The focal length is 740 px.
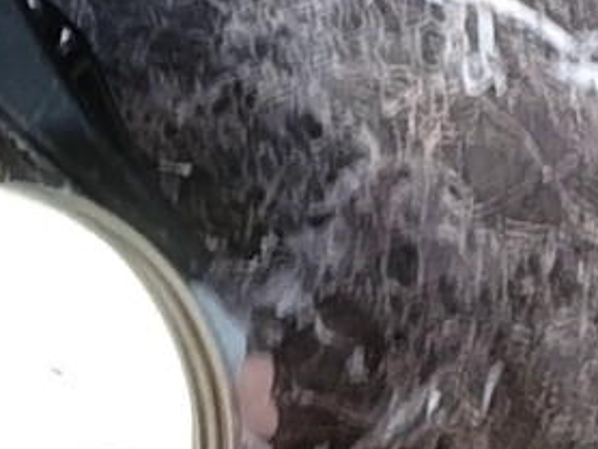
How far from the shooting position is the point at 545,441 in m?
0.158

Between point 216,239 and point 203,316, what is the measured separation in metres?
0.069

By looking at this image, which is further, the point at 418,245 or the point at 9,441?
the point at 418,245

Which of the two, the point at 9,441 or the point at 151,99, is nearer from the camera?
the point at 9,441

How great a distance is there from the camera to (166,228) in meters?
0.143

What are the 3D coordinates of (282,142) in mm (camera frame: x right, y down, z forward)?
(-4, -19, 175)

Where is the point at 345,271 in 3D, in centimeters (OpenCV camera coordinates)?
(1.1, 1.1, 16.9)

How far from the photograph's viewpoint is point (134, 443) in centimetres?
9.8

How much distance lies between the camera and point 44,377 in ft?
0.331

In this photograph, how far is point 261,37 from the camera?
7.08 inches

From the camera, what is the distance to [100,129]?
0.132m

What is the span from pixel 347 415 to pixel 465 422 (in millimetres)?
27

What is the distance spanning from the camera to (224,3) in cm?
18.2

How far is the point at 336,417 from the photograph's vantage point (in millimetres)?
165

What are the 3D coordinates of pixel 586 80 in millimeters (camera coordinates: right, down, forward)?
(70, -32, 168)

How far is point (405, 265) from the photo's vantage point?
168mm

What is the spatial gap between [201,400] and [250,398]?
7.1cm

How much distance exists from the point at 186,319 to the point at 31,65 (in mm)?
59

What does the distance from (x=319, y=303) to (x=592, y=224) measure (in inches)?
2.59
